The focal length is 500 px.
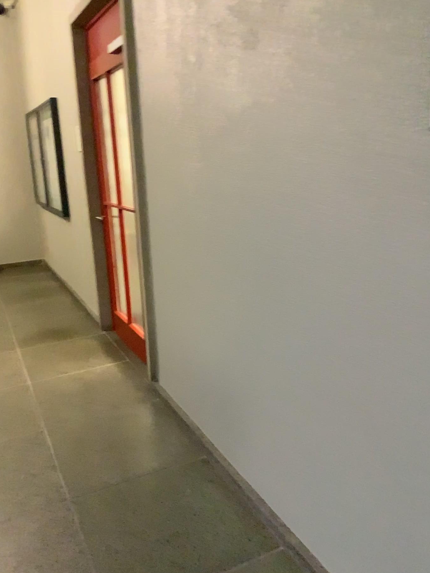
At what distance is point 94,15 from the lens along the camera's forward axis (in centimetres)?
354

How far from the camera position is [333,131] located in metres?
1.37

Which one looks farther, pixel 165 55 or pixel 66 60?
pixel 66 60

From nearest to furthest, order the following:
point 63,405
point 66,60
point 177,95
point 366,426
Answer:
point 366,426
point 177,95
point 63,405
point 66,60

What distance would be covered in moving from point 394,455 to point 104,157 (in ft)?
10.4

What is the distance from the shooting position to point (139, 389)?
323cm

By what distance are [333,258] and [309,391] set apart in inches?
18.9

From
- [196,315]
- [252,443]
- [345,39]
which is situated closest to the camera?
[345,39]

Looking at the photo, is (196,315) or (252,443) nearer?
(252,443)

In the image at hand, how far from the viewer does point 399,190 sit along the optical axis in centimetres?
120

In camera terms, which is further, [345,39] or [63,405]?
[63,405]

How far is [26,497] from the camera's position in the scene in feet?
7.31

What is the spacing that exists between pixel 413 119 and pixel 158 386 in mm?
2414

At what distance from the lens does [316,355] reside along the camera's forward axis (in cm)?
161

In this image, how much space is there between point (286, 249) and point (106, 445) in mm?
1546

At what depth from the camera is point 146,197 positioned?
283 centimetres

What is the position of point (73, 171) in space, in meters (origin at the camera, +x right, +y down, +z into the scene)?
(-1.31, -1.06, 4.62)

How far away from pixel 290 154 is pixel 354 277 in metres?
0.45

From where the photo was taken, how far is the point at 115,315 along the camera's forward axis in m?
4.02

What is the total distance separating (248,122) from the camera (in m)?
1.76

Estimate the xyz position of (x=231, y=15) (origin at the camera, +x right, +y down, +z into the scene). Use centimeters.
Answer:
(6, -96, 177)

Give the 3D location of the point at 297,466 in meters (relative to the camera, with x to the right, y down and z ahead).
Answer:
(0.30, 0.65, 1.81)

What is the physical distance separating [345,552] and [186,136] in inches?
68.6
